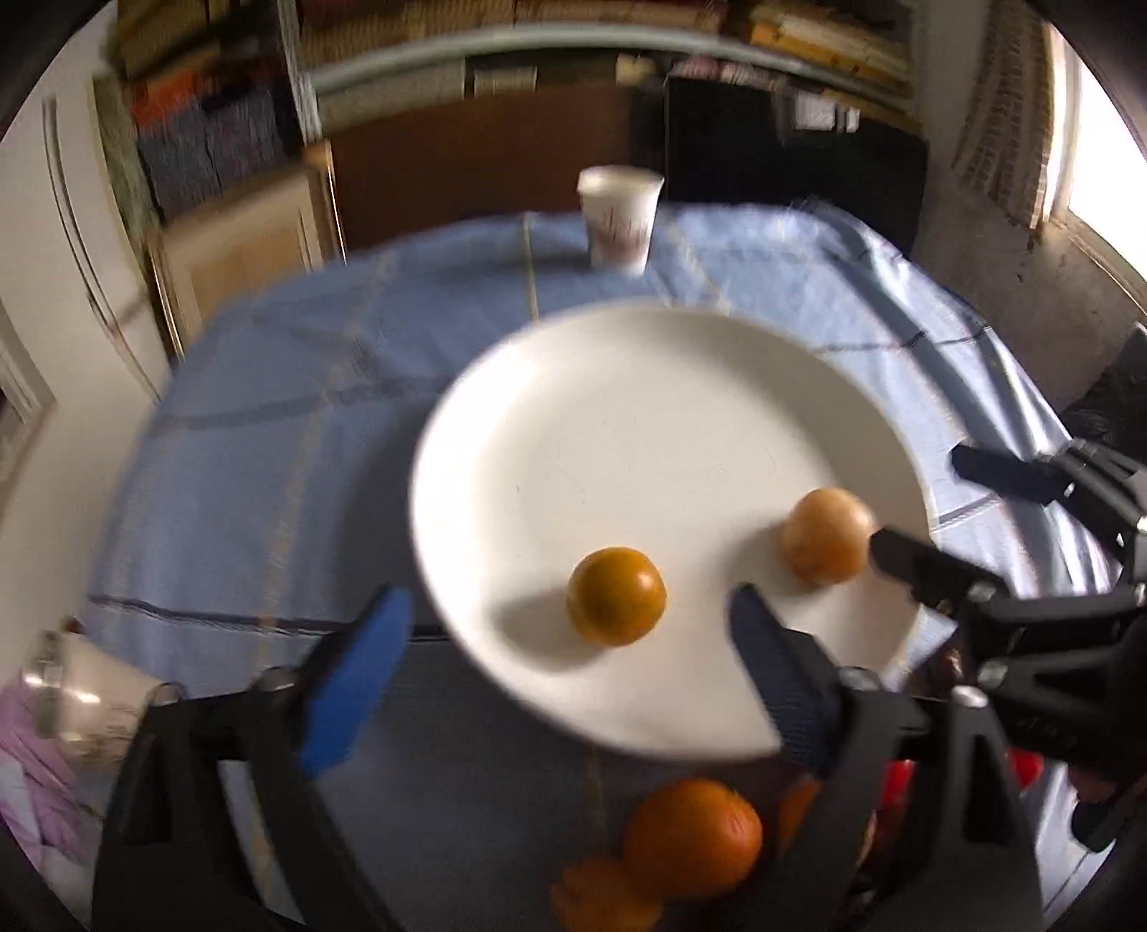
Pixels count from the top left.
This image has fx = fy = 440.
I need the width of the small deep-orange fruit at (616, 595).
Roughly 1.4 inches.
When you look at this photo, can you tell me which of the two, the white plate at (645, 431) or the small deep-orange fruit at (616, 595), is positioned farther away from the camera that took it?
The white plate.
Tell which is farther away: the paler tan round fruit at (824, 545) or the white paper cup at (620, 216).
The white paper cup.
